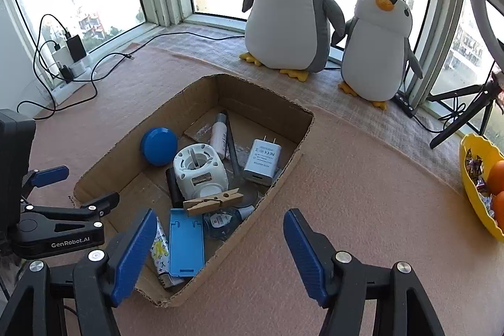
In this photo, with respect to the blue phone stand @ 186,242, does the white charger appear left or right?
Right
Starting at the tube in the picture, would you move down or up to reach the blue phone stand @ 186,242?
Down
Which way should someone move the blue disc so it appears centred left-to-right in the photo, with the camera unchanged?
Right
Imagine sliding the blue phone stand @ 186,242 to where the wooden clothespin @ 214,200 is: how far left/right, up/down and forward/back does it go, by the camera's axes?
Right: 0.029 metres, up: 0.046 metres and back: 0.002 metres
